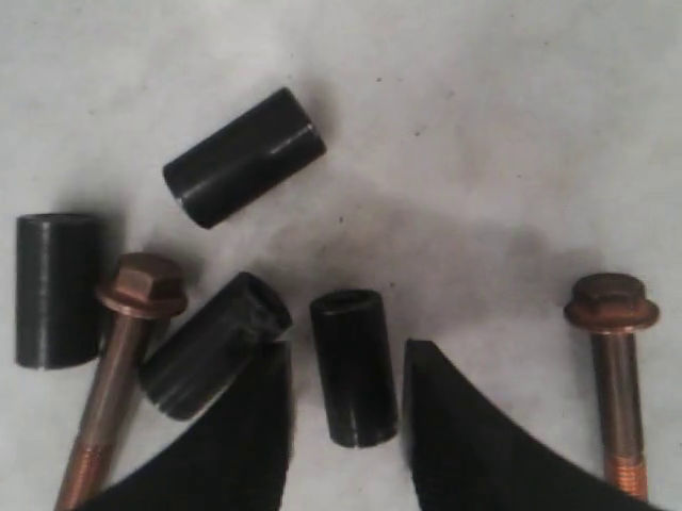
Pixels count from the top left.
Length of the short black sleeve at (354,366) (centimeters)? 3.7
How wide is the short black sleeve at (354,366), so I know how far to open the claw (centimeters)? 1.7
Camera-to-short black sleeve at (354,366) range (centimeters)? 12.1
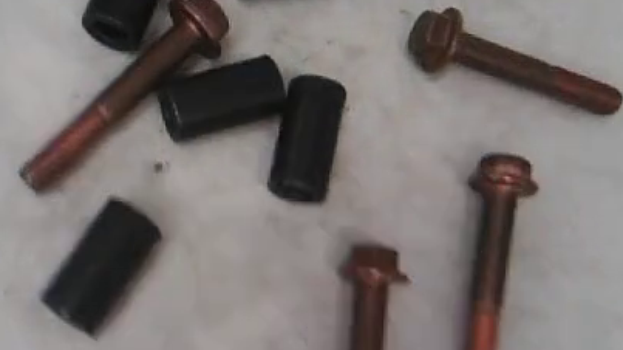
Length of the sleeve at (102,265) (centimeters)? 3.4
How wide is the sleeve at (102,265), so I know how far to open the claw (centimeters)? 1.8
Camera-to-sleeve at (102,265) range (centimeters)? 19.6
